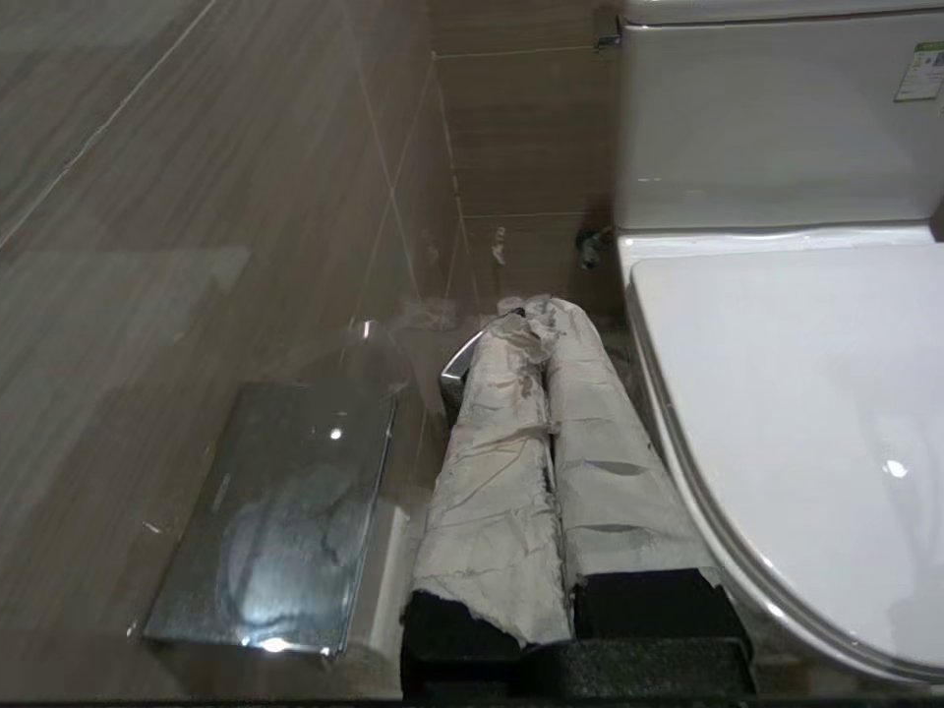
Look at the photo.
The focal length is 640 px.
In terms of depth, which comes first from the camera: the lid at <847, 434> or the steel wall box at <276, 511>? Reply in plain English.
For the lid at <847, 434> versus the steel wall box at <276, 511>, closer to the camera is the steel wall box.
How long is the steel wall box at <276, 511> physically (centimeters)? Reply in plain English.
End to end, the steel wall box at <276, 511> spans about 16.1cm.
